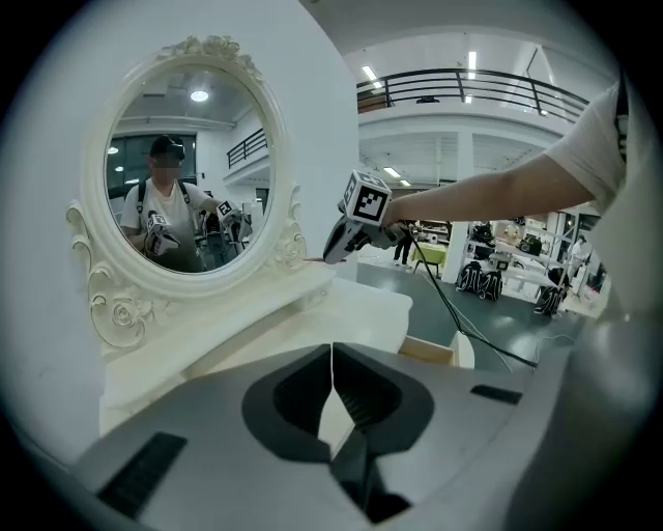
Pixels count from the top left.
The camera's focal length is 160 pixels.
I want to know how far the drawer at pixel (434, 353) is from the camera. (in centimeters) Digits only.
41.9
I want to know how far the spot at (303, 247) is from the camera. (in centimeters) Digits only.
59.2
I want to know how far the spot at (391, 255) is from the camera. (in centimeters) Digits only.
394.5
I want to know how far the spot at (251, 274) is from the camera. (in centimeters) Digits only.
43.2
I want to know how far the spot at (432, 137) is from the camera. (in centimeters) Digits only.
191.0
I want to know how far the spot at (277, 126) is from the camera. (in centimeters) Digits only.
37.5
